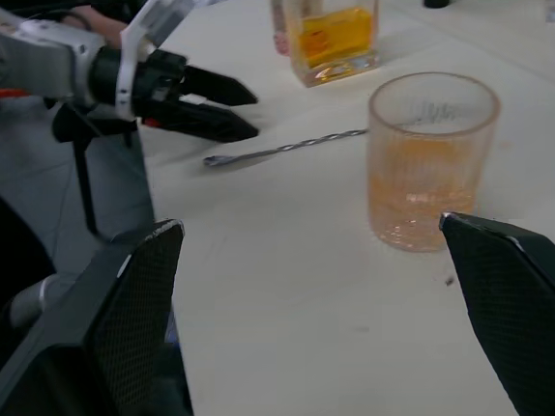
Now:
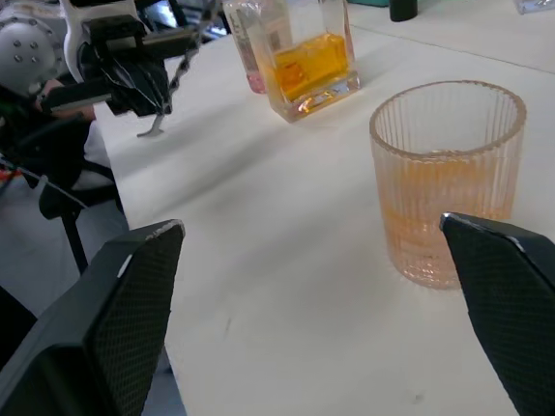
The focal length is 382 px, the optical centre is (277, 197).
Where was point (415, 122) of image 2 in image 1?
[410, 104]
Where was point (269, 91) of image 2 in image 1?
[292, 54]
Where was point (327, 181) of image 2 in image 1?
[328, 146]
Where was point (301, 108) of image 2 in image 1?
[319, 75]
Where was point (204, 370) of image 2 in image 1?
[194, 281]
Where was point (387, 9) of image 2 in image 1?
out of view
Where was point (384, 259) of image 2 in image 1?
[362, 219]
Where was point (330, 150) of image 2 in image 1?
[337, 118]
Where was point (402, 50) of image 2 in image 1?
[426, 37]
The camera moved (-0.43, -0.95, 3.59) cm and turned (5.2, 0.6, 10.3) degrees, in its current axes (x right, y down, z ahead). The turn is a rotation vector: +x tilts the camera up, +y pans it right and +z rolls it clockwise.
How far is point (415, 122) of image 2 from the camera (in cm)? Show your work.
In image 1: (410, 104)
Lens distortion: small
With the camera's turn undone = (410, 104) rotated by (-5.2, -0.6, -10.3) degrees = (388, 119)
Parallax in x = 388 − 415 = -27 px
Pixels from centre = 388 − 277 = 111 px
Depth = (focal length × move right − pixels from centre × move ahead) / parallax = (382 × (-0.43) − 111 × 3.59) / (-27) = (-164.26 − 398.49) / (-27) = -562.75 / (-27) = 20.8 cm
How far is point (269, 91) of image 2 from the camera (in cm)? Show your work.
In image 1: (292, 54)
Lens distortion: small
With the camera's turn undone = (292, 54) rotated by (-5.2, -0.6, -10.3) degrees = (266, 92)
Parallax in x = 266 − 269 = -3 px, too small to triangulate
Depth ≈ 41.5 cm
